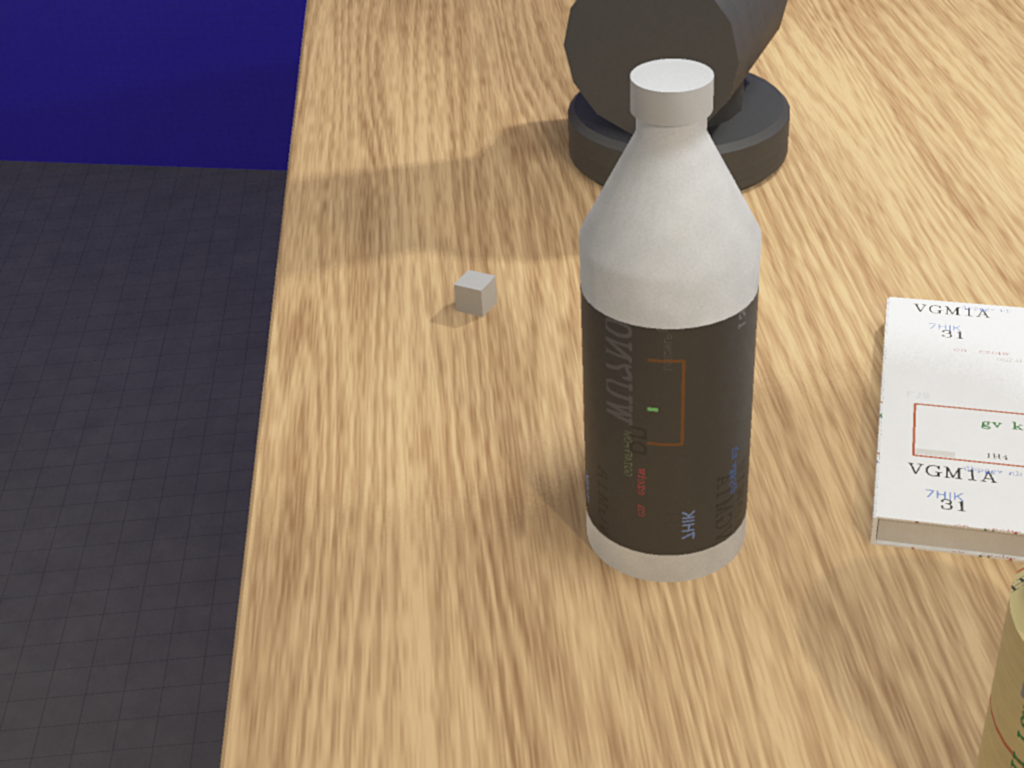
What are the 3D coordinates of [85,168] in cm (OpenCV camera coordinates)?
(-91.5, -46.2, 313.6)

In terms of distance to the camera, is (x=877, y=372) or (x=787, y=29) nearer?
(x=877, y=372)

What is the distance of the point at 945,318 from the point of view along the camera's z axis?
748 mm

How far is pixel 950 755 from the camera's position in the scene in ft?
1.76

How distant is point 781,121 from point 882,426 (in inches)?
11.66

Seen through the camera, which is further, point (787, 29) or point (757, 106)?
point (787, 29)

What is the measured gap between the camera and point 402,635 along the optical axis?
602 millimetres

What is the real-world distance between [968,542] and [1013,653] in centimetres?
17.5

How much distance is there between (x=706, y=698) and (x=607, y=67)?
0.44 meters

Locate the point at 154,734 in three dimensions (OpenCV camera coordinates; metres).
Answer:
(-0.442, 0.434, 1.808)

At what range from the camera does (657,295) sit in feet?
1.77

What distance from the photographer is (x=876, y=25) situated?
1.12m

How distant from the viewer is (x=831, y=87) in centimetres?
102.7

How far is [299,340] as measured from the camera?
0.79 m

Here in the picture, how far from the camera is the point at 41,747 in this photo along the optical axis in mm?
1800

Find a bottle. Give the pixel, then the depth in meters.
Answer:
(668, 339), 0.550 meters

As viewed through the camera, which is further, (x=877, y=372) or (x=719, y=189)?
(x=877, y=372)

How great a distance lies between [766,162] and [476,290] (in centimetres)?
22.6
